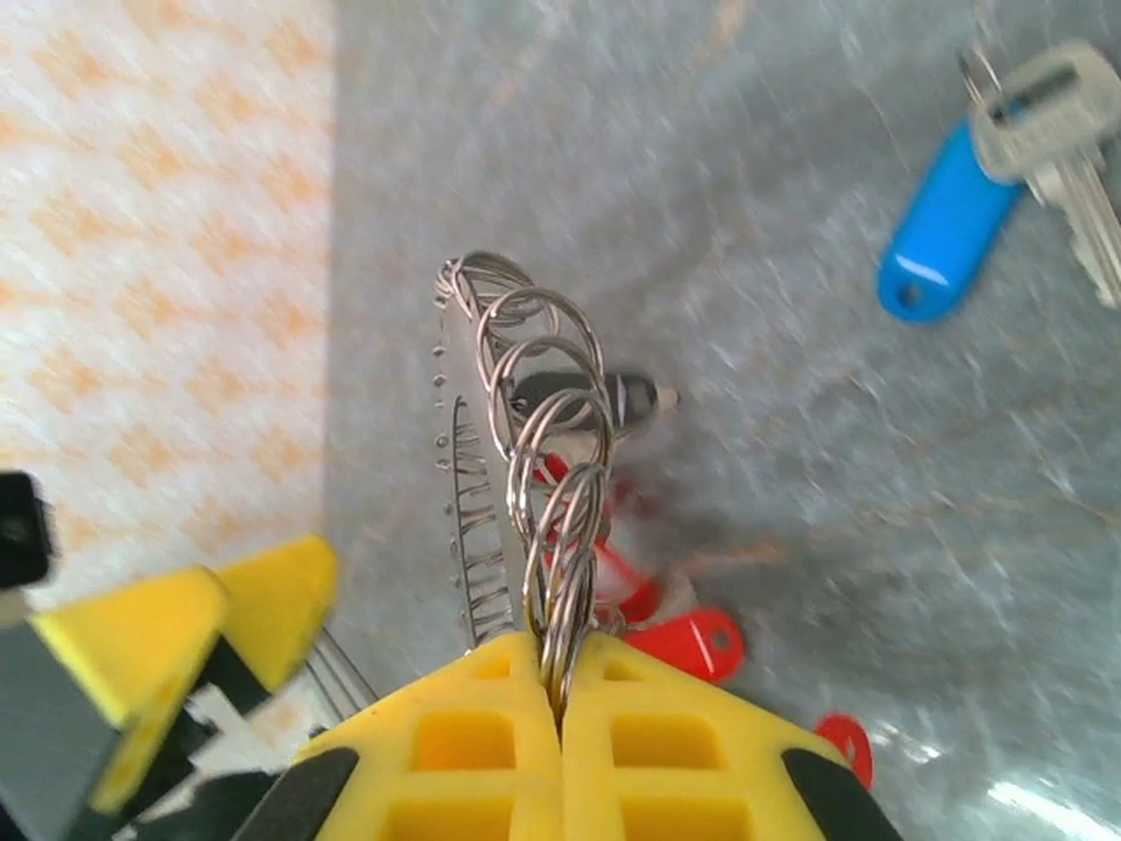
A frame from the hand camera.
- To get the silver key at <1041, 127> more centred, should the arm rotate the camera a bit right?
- Yes
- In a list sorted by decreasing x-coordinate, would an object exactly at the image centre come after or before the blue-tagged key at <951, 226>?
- After
